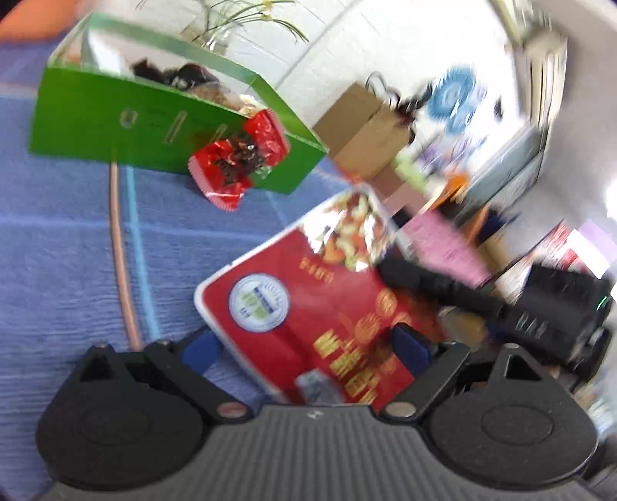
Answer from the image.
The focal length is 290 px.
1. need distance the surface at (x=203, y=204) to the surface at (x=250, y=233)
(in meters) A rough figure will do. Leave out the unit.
0.05
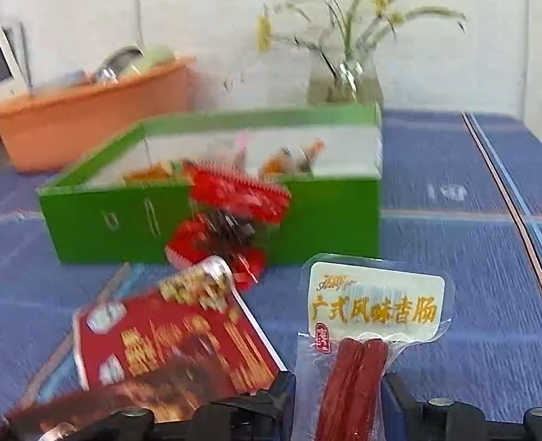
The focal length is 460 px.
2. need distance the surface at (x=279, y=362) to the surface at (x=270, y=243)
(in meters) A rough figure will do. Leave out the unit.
0.11
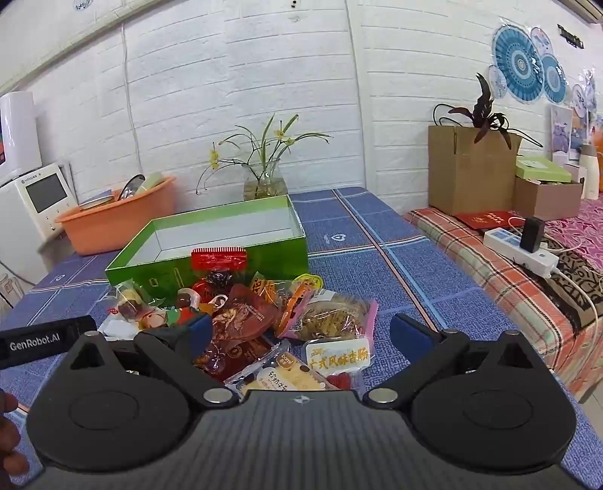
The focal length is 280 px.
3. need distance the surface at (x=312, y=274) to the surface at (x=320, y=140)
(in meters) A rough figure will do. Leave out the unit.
0.49
